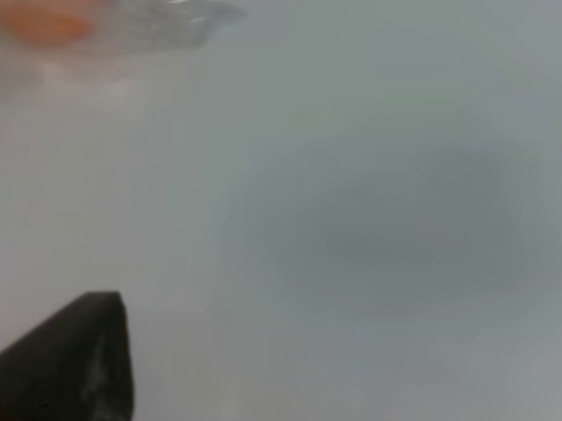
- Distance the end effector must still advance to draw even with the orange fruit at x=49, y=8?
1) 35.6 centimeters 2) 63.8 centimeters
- 1
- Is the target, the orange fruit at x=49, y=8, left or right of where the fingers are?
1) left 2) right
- 1
